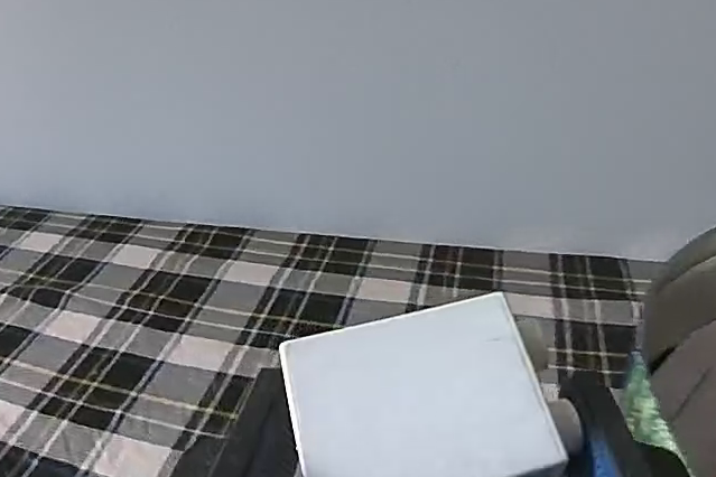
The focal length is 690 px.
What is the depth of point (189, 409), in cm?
24.4
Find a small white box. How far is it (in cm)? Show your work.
Pixel: (427, 436)
Edge pixels: (300, 456), (545, 399)
Size in pixels = √((545 − 300)² + (456 − 399)²) = 252 px
True size ≈ 3.6 cm
Distance = focal length × true size ÷ size in pixels = 690 × 3.6 ÷ 252 = 9.9 cm
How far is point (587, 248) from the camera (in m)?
0.374
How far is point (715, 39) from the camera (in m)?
0.322
